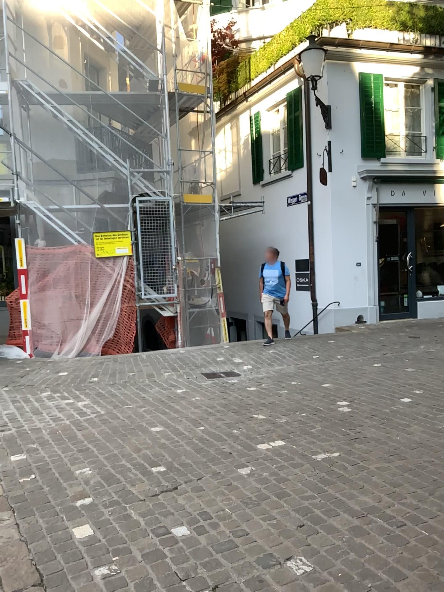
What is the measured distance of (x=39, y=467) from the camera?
3404 mm

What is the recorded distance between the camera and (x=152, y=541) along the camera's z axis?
2.40m

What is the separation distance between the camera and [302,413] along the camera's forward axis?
4.41 metres

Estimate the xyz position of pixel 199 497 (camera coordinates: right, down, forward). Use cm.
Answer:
(-13, 120, 284)

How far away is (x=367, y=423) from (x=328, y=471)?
1096mm

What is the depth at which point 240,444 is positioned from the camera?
368 centimetres

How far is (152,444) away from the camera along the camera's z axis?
3.76m

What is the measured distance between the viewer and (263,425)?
4109 mm

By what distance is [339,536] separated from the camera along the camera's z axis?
2355 mm

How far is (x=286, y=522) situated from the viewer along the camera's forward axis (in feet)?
8.23

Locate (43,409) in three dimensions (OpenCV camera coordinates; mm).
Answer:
(-1758, 1190, 4895)

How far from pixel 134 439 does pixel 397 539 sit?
219 cm

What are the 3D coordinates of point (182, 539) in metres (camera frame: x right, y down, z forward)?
(-0.19, 1.22, 2.41)

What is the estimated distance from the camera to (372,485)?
288 centimetres
